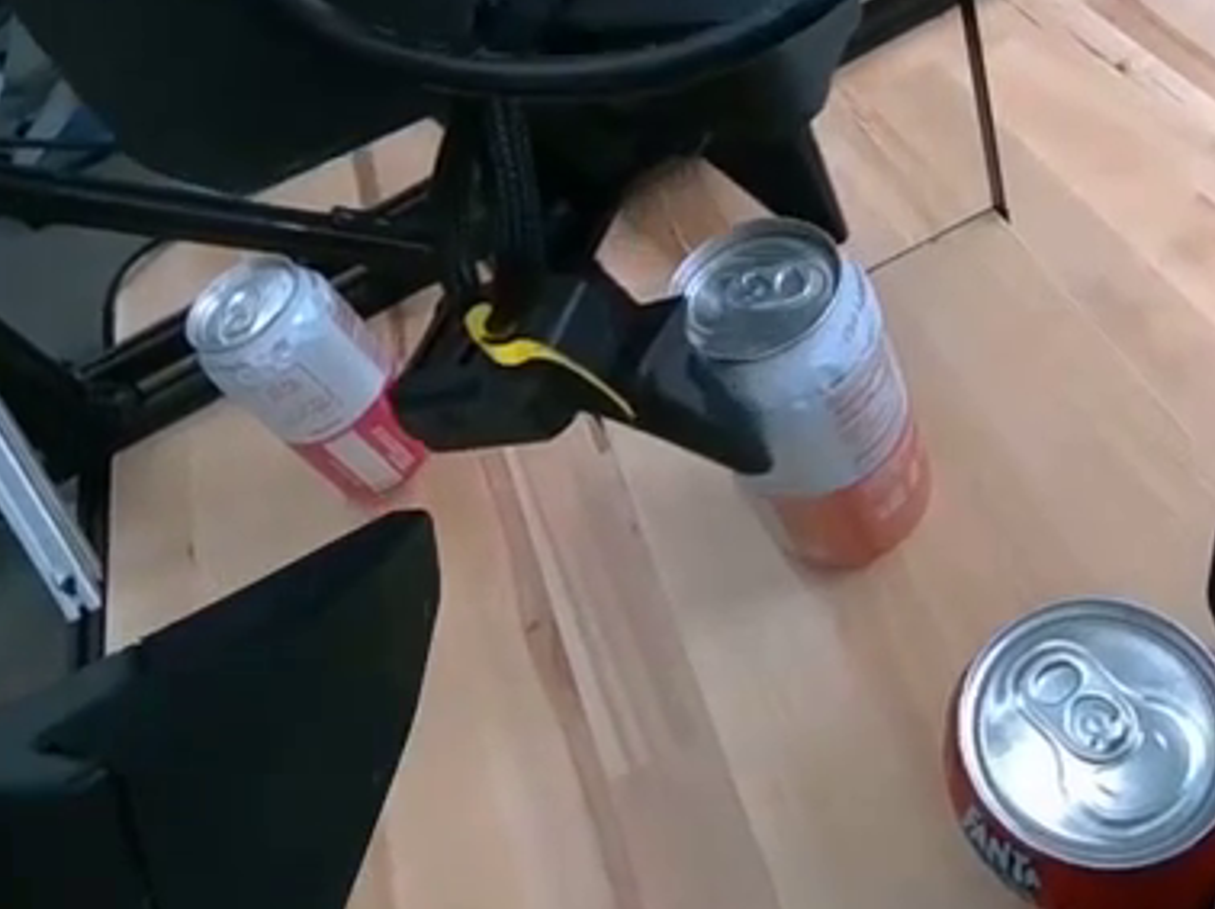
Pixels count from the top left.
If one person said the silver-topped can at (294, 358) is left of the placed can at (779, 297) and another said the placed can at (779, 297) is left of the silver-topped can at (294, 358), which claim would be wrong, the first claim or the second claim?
The second claim.
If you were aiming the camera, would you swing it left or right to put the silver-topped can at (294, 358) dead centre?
Left.
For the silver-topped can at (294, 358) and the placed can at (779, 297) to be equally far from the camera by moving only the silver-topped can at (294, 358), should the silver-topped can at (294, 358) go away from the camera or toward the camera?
Toward the camera.
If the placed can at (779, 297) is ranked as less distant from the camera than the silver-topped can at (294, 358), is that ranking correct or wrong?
Correct.
